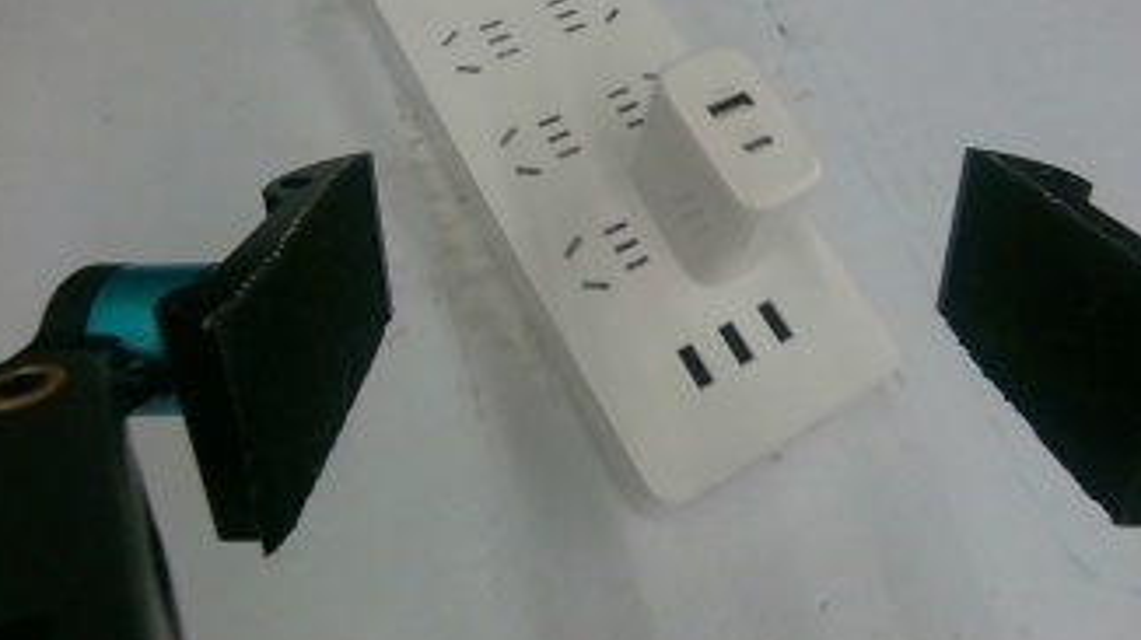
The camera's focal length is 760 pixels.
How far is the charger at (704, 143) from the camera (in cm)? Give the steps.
Actual size: about 4.5 cm
Edge pixels: (658, 77), (759, 219)
Size in the image = sqrt((759 - 658)^2 + (219 - 77)^2) = 174 px
Distance = focal length * actual size / size in the image = 760 * 4.5 / 174 = 19.7 cm
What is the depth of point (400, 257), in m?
0.247
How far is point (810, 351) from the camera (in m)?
0.217
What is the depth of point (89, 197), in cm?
24.4
